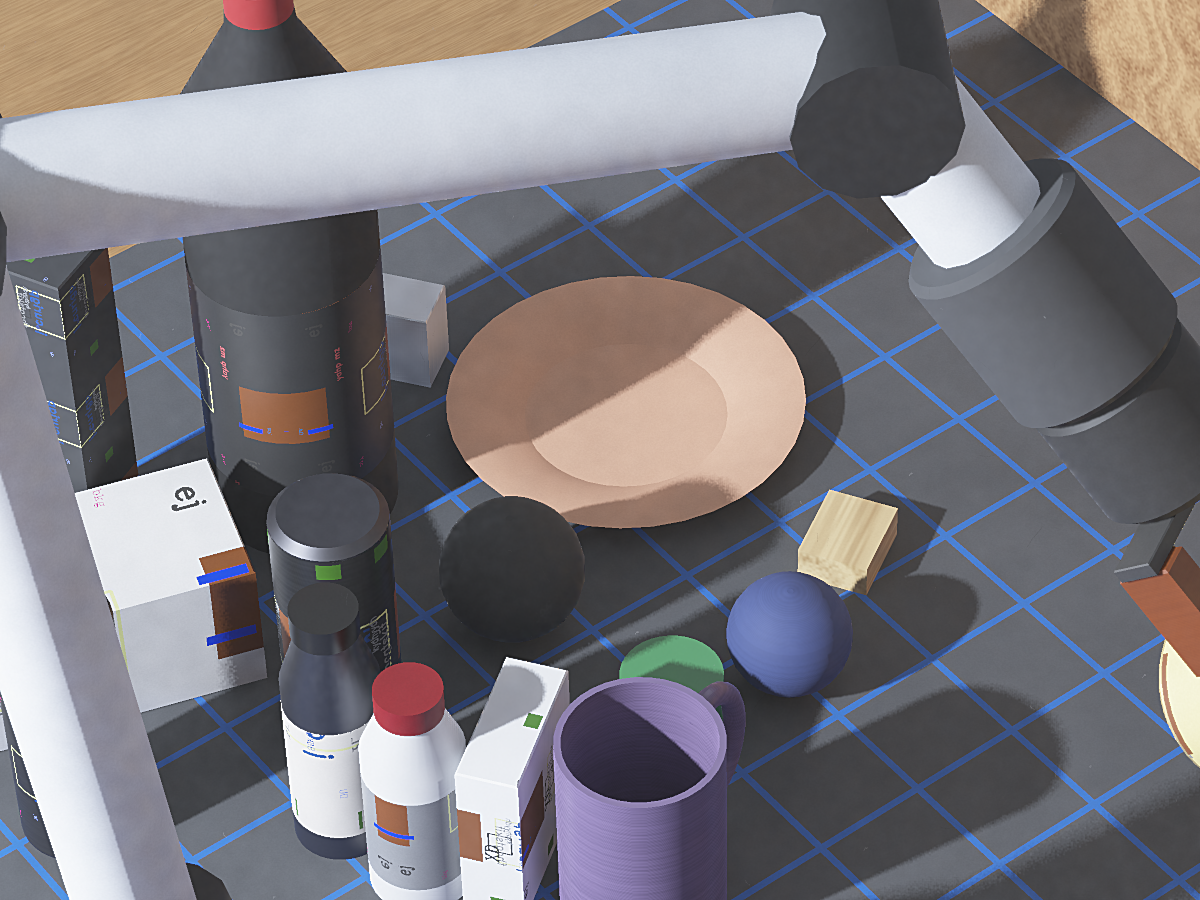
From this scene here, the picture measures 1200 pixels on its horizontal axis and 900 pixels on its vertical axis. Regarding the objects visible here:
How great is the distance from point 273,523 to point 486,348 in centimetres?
27.3

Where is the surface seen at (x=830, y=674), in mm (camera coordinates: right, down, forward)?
(103, 100, 1998)

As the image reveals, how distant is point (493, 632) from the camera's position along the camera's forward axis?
2.021 meters

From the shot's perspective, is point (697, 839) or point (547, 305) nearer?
point (697, 839)

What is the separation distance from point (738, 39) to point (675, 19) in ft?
2.963

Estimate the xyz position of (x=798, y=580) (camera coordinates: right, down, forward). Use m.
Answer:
(0.089, 0.058, 1.998)

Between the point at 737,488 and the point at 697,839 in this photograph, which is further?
the point at 737,488

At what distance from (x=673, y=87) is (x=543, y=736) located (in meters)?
0.511

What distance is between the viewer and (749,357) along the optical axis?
2.164m

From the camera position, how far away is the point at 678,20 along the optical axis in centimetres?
236.2

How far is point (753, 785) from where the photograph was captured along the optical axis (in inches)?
78.21

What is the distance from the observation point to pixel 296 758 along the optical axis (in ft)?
6.312

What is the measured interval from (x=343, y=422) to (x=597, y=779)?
0.737 feet

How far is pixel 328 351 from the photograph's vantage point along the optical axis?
2004 mm

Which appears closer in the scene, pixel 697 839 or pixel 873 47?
pixel 873 47

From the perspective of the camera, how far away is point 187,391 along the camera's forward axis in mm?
2172

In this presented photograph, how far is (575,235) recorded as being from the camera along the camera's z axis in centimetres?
224.5
